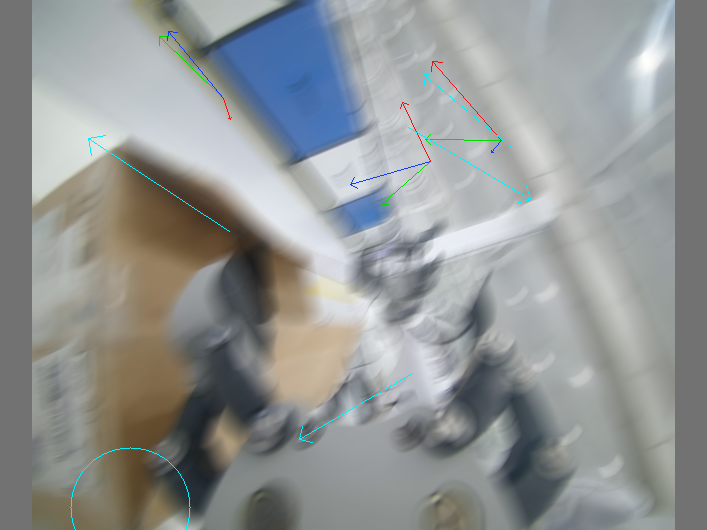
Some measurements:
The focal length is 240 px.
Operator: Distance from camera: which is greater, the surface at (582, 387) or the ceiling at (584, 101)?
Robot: The surface at (582, 387).
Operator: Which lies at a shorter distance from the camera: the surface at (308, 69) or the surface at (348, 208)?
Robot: The surface at (308, 69).
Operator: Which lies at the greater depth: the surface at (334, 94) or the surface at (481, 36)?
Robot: The surface at (481, 36).
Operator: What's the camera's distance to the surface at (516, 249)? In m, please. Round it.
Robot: ~5.1 m.
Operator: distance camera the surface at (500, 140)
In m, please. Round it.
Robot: ~4.6 m.
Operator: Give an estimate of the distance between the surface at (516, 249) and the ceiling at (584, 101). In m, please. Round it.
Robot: ~2.8 m.
